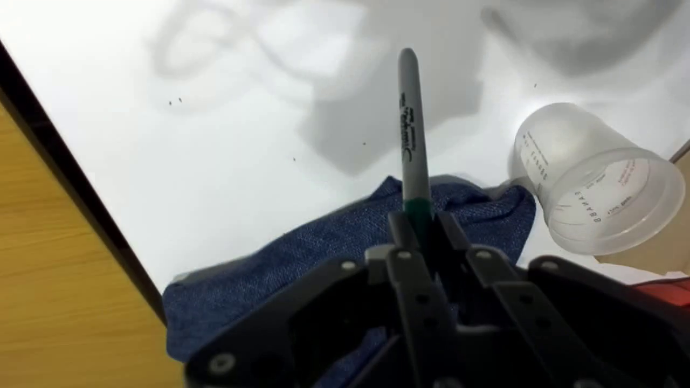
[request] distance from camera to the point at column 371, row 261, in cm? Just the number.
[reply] 13.3
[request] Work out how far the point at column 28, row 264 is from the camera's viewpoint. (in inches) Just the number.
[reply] 18.2
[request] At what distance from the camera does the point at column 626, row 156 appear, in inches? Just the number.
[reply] 10.4
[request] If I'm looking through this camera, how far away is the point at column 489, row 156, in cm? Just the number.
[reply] 38.7
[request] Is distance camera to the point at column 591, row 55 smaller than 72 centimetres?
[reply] yes
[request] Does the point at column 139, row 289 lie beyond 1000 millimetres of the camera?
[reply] no
